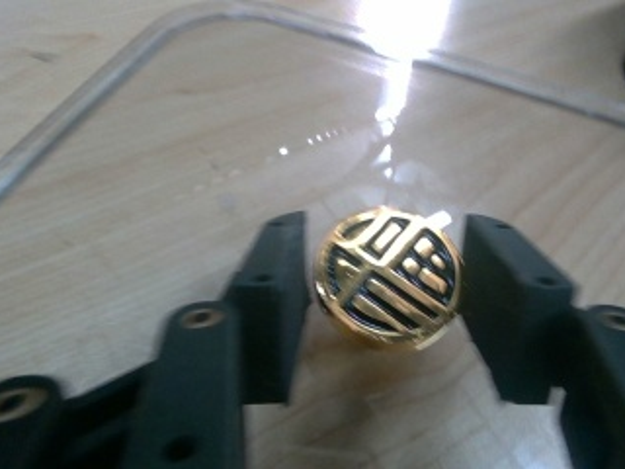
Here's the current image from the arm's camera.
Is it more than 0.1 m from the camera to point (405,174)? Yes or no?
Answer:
yes
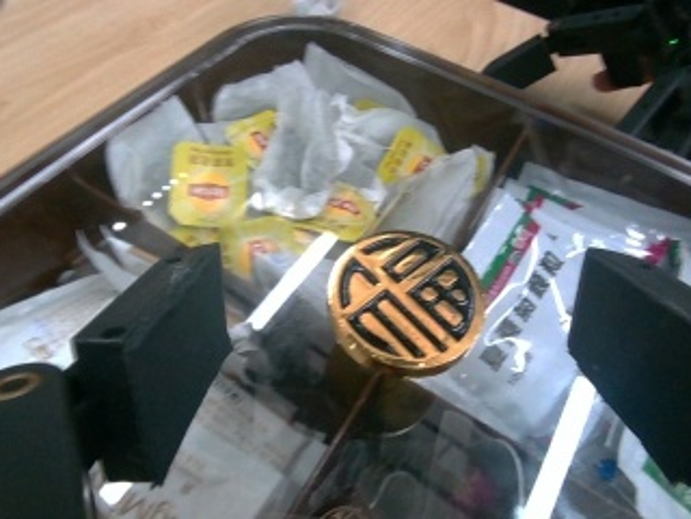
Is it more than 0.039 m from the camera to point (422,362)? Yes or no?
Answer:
yes
